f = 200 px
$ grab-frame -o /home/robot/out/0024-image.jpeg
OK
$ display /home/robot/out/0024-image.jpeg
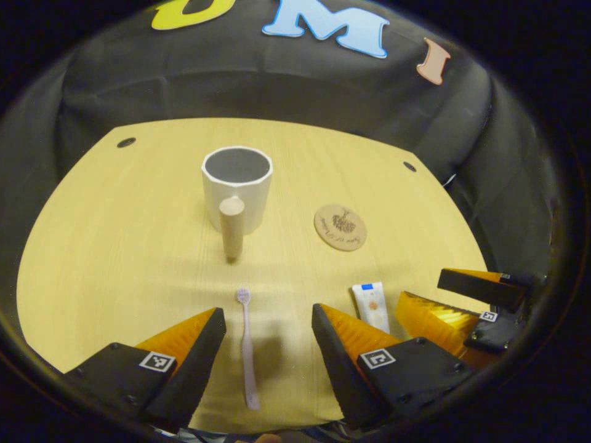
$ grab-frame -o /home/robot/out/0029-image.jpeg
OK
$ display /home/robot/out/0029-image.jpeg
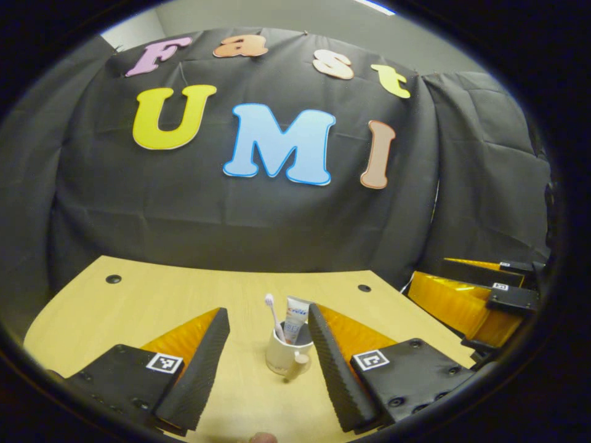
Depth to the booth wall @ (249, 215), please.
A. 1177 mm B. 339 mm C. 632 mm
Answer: C.
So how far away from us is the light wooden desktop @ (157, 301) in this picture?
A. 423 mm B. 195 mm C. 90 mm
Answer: A.
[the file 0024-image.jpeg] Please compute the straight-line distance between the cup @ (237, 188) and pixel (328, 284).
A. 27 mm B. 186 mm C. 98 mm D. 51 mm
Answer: B.
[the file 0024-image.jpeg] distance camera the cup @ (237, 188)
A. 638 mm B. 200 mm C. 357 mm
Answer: B.
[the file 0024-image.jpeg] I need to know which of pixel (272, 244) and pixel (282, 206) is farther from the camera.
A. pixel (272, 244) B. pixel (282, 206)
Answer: B.
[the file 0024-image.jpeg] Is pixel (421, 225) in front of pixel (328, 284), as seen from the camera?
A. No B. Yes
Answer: A.
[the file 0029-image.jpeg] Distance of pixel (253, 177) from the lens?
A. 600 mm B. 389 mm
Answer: A.
